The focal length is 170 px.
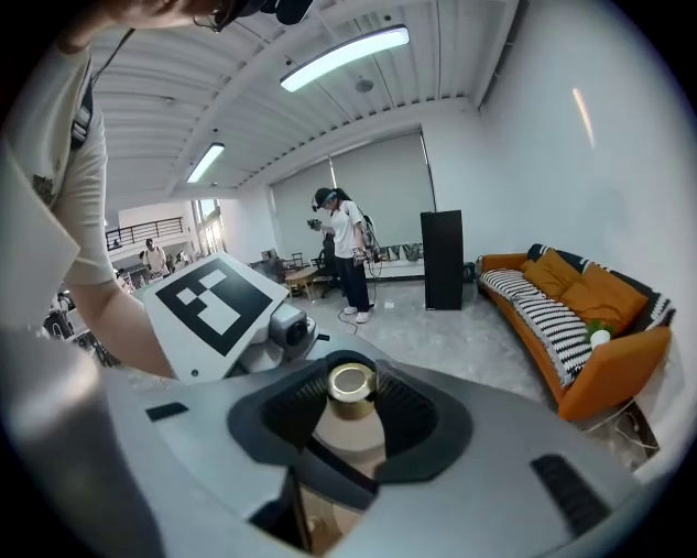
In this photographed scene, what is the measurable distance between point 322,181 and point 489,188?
3122mm

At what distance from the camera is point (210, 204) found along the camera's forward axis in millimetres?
4841

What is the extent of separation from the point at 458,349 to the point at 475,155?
2.831 metres

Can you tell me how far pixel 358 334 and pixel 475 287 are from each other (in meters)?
1.856

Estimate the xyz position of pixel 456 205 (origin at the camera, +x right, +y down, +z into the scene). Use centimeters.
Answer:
(173.6, -119.2, 227.3)

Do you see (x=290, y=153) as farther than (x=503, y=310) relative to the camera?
Yes

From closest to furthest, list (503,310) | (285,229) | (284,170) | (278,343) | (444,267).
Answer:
(278,343), (503,310), (444,267), (284,170), (285,229)

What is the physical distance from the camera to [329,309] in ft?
7.993

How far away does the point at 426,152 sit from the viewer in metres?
2.228

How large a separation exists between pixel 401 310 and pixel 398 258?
51.59 inches

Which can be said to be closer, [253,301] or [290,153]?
[253,301]

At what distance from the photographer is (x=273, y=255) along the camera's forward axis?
4127 millimetres

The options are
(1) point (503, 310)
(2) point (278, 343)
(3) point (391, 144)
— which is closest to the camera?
(2) point (278, 343)

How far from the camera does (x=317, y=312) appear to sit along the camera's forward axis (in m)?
2.452

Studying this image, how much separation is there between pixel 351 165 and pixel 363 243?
216.7 cm

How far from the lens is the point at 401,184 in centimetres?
268.2

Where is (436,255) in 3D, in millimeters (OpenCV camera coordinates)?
(929, -244, 1625)

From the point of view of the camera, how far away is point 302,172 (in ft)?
10.941

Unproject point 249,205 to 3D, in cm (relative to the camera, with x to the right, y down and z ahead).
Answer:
(-277.0, -205.6, 404.0)

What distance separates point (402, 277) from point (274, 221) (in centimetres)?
338.6

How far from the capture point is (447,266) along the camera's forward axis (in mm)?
1605

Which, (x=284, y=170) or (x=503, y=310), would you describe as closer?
(x=503, y=310)

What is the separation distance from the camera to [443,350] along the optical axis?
1.208 metres
